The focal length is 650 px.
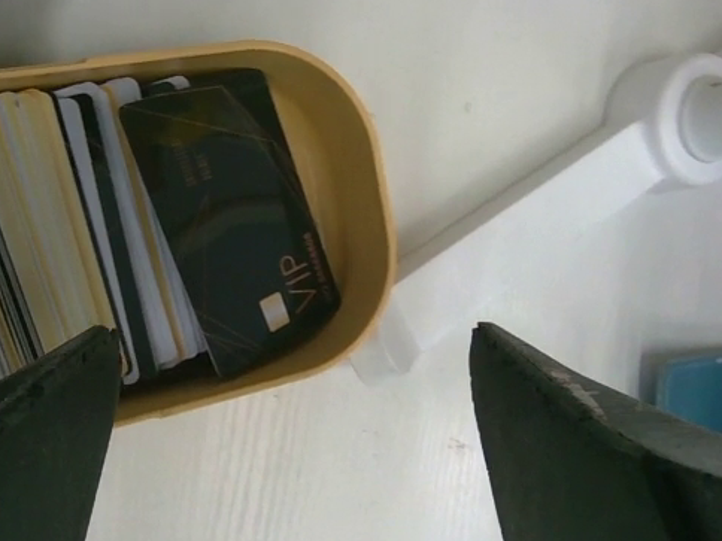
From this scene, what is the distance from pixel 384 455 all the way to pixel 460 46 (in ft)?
0.544

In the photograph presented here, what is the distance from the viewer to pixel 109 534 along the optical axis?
8.41 inches

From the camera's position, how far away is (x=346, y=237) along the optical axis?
22.8 cm

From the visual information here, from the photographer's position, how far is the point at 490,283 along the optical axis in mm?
251

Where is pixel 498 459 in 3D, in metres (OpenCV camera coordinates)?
(0.027, 0.037, 0.131)

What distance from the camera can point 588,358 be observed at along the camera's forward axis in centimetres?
29.9

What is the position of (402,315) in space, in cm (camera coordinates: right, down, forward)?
(1.4, 1.6, 23.4)

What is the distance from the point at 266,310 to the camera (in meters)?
0.205

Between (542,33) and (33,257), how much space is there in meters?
0.221

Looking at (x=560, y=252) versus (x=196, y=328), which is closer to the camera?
(x=196, y=328)

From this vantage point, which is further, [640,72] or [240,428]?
[640,72]

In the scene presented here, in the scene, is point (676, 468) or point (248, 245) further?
point (248, 245)

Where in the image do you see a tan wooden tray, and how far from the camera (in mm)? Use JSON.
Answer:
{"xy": [373, 198], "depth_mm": 207}

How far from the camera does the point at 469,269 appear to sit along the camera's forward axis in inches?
9.71

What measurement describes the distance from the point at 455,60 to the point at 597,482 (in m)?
0.205

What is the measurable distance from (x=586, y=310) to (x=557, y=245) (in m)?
0.048

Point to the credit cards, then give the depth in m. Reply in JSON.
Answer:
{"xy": [32, 230], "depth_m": 0.170}

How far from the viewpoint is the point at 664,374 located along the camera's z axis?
29.8 centimetres

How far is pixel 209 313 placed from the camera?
0.628 ft
